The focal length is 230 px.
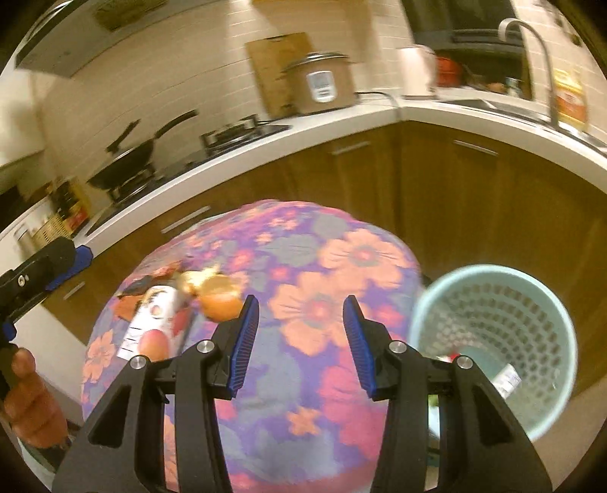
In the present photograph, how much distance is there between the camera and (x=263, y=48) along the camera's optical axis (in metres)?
0.808

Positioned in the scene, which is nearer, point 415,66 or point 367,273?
point 367,273

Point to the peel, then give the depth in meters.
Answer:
[220,300], 0.273 meters

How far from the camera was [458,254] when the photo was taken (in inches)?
28.61

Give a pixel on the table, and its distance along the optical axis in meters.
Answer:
(342, 398), 0.168 meters

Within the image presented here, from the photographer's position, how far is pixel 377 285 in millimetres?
253

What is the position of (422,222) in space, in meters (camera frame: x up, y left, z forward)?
(0.100, -0.484, 0.855)

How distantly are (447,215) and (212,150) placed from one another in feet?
2.764

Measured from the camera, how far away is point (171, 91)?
0.777 metres

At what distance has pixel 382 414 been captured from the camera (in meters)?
0.148

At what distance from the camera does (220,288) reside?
11.27 inches

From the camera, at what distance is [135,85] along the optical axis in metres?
0.675

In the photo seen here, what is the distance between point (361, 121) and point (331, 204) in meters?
0.277

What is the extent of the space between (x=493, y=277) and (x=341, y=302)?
255mm

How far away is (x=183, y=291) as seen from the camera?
0.278 meters

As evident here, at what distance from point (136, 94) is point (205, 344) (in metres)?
1.227

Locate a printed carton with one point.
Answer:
(156, 322)

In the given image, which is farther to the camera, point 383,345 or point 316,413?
point 316,413

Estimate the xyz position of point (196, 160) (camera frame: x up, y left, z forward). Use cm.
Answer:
(25.8, 31.9, 61.5)

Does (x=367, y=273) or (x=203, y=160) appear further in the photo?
(x=203, y=160)
